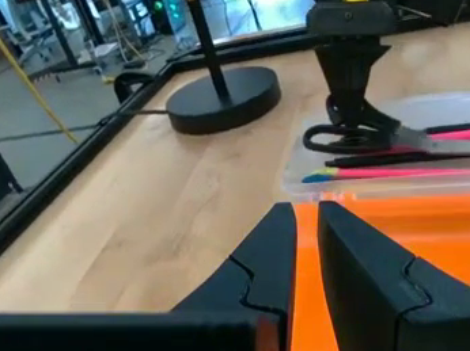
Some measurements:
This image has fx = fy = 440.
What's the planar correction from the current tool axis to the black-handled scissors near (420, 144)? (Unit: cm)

12.2 cm right; 7.4 cm down

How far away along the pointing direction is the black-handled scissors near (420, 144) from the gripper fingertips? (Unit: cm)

24.8 cm

